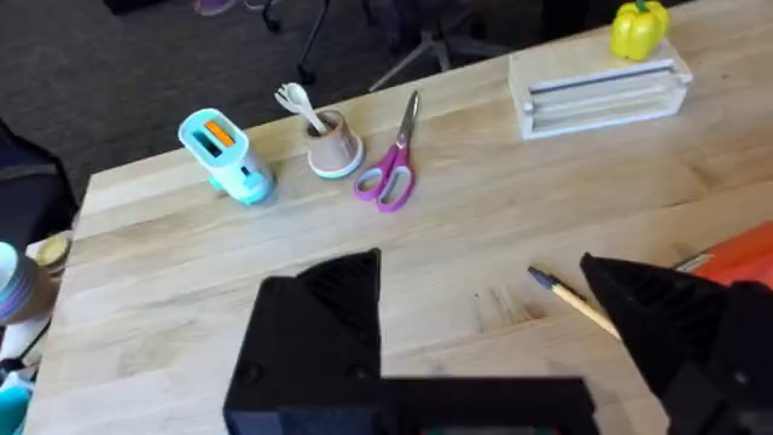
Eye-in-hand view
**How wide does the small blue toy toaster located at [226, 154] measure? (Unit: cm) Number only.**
6.2

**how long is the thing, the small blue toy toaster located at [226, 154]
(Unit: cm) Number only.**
14.9

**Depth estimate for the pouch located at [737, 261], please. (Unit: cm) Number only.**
35.8

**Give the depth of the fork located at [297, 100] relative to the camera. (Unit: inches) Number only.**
21.7

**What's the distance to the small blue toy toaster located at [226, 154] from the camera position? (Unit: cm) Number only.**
54.1

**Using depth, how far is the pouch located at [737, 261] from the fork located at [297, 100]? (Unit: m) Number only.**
0.476

